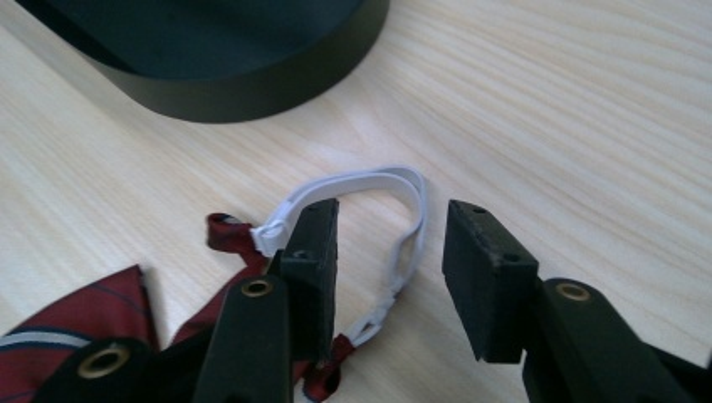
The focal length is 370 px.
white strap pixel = 353,187
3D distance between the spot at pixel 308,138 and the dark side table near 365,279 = no dark side table visible
